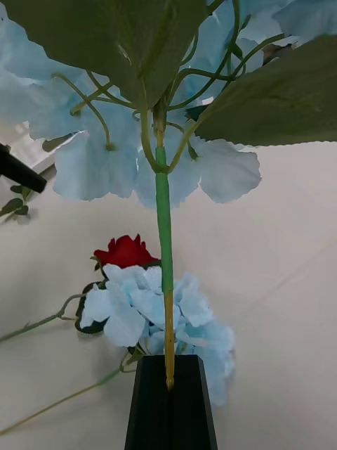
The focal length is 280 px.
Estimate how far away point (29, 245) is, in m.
0.50
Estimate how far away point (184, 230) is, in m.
0.41
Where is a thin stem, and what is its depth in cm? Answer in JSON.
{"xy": [109, 377], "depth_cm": 31.7}
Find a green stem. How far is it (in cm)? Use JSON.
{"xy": [60, 314], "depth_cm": 37.3}
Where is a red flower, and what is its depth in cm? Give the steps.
Position in the image: (123, 252)
Endpoints: (95, 255), (145, 248)
Span in the image = √((145 − 95)² + (255 − 248)²) = 50 px
Actual span ≈ 6.3 cm
Depth = focal length × actual span ÷ span in the image = 280 × 6.3 ÷ 50 = 35.3 cm
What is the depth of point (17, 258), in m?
0.49
